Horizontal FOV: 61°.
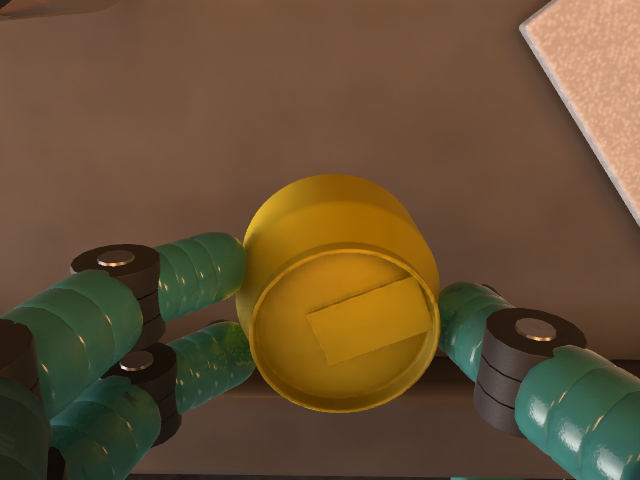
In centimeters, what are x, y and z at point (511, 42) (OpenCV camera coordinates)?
(8.5, -8.8, 24.0)

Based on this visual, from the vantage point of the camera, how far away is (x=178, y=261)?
0.11 metres

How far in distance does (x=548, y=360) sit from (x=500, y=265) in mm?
194

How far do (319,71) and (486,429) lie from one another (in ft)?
0.64

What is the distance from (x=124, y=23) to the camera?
0.23m

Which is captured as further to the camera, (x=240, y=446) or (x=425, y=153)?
(x=240, y=446)

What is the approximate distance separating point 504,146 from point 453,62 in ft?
0.15

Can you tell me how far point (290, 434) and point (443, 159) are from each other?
6.20 inches

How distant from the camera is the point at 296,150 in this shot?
0.26 meters

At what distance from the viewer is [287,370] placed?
0.385ft

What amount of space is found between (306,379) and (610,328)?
240 mm

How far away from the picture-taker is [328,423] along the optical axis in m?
0.27

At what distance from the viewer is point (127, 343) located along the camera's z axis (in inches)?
3.72

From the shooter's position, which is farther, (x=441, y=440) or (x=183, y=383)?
(x=441, y=440)

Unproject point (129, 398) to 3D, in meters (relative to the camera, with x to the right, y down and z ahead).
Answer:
(-0.036, 0.030, 0.101)

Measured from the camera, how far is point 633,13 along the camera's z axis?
0.744 feet

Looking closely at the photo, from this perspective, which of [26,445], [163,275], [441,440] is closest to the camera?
[26,445]

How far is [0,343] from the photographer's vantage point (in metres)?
0.07

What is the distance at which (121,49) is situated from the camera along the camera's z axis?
0.24 m

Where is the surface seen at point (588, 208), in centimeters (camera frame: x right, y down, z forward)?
(13.4, -1.6, 26.9)

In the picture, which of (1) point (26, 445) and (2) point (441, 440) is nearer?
(1) point (26, 445)

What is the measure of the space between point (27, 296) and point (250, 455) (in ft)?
0.47

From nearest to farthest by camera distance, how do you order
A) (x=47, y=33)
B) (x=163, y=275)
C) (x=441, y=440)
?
(x=163, y=275), (x=47, y=33), (x=441, y=440)
